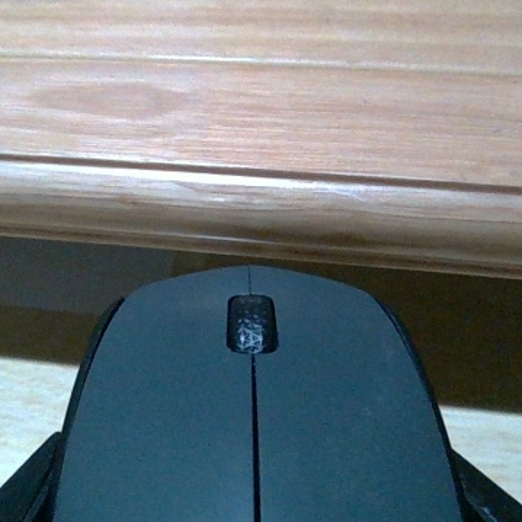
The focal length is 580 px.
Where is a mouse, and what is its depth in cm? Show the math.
Location: (258, 496)
Edge pixels: (55, 464), (451, 464)
Size in pixels = 451 - 55 = 396 px
Actual size: about 5.4 cm
Depth = focal length * actual size / size in pixels = 580 * 5.4 / 396 = 7.9 cm
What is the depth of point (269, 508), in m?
0.072
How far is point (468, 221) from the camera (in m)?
0.111
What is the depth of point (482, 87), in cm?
13.0
